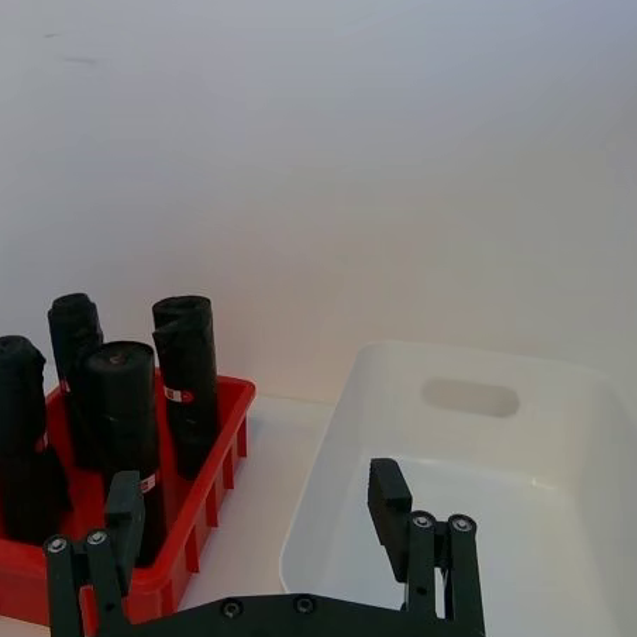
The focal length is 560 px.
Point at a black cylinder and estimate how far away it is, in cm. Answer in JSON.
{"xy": [183, 322], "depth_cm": 42.8}
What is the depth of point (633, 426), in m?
0.365
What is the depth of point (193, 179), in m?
0.561
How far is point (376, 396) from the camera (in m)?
0.497
